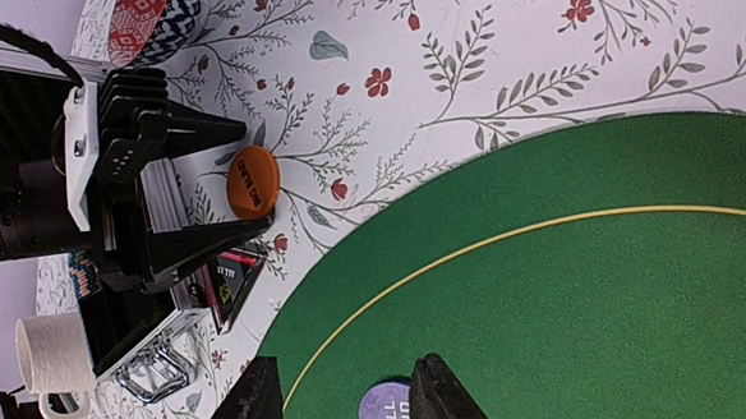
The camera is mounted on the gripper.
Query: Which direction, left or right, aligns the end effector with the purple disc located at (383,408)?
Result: Right.
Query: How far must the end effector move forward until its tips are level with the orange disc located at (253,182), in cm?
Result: Approximately 17.4 cm.
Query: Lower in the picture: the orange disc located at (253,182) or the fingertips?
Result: The fingertips.
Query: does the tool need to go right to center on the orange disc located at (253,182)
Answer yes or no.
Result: No.
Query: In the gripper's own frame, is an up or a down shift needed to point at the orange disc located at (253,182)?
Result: Down.
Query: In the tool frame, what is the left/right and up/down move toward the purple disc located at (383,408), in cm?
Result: Right by 2.1 cm / down by 10.7 cm.
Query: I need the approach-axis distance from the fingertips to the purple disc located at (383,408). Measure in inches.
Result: Approximately 2.1 in.
